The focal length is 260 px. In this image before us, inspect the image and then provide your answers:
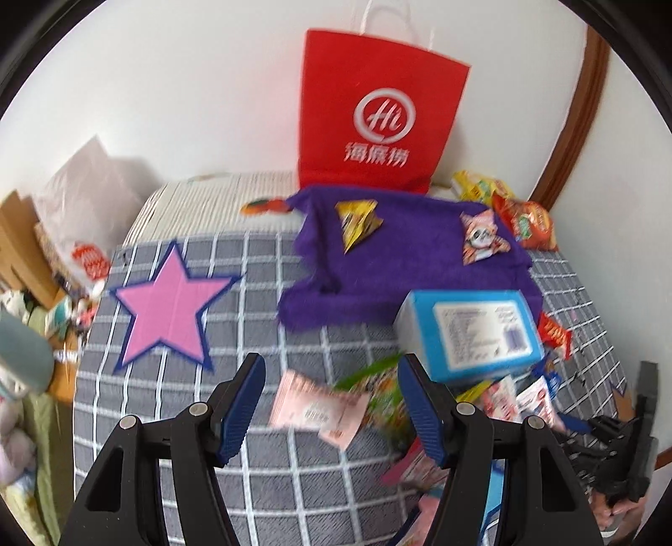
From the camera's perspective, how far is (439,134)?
0.311m

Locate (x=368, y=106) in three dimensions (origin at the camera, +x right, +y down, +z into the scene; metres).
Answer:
(0.050, -0.244, 0.273)

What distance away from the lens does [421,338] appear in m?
0.204

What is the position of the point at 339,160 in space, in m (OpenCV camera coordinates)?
(0.013, -0.194, 0.346)

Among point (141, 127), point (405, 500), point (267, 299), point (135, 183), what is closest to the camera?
point (405, 500)

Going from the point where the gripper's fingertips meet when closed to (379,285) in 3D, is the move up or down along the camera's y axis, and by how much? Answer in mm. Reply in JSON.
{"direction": "up", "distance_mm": 42}

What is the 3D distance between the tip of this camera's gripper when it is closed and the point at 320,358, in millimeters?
116

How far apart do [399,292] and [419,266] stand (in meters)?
0.061

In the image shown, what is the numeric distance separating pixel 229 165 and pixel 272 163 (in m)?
0.084

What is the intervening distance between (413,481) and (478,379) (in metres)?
0.114

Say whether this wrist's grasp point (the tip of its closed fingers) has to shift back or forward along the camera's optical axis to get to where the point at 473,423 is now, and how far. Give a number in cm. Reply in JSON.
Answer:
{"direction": "back", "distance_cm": 6.6}

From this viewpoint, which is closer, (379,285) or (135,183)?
(379,285)

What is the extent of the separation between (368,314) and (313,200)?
0.179m

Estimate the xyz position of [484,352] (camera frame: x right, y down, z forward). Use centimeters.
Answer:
(13.8, 5.5, 19.9)

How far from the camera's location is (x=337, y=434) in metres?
0.186

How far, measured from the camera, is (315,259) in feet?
0.873

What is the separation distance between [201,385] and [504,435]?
0.773 ft

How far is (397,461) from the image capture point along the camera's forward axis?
18.7cm

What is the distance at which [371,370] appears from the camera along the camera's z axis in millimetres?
221

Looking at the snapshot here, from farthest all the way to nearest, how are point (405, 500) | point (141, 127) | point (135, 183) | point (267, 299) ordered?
point (135, 183), point (141, 127), point (267, 299), point (405, 500)

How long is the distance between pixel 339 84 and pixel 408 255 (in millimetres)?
248

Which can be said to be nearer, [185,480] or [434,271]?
[185,480]

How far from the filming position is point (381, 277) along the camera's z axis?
0.308 metres

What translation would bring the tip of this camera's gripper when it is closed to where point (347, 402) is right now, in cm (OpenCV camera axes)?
(1.4, 6.0, 7.4)

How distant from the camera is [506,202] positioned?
0.385 metres

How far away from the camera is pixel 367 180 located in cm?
37.7

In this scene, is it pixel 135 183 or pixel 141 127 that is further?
pixel 135 183
